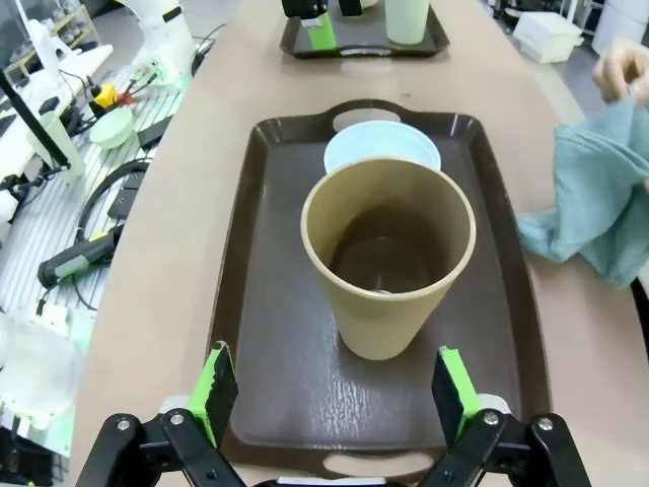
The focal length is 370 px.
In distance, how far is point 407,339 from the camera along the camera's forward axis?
0.240 metres

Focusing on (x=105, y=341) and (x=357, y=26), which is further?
(x=357, y=26)

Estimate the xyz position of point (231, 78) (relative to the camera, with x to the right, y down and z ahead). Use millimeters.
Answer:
(-163, -289, 553)

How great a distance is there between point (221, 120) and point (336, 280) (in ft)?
1.379

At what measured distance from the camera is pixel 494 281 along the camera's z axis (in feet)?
1.058

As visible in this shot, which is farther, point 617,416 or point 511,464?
point 617,416

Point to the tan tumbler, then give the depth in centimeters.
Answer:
(388, 254), 27.5 centimeters

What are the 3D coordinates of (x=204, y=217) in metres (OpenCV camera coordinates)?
(-0.142, -0.039, 0.402)

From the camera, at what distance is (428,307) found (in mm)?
179

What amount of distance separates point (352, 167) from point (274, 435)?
21.7 centimetres

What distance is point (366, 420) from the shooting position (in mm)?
272

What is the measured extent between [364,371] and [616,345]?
0.829 feet

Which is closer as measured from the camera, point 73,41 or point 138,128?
point 138,128

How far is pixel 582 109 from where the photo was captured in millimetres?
1761

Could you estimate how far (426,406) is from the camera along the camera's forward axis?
273 mm

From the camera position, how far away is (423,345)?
29.9 centimetres

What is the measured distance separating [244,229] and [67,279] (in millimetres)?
439

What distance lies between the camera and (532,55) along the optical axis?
200.3 cm
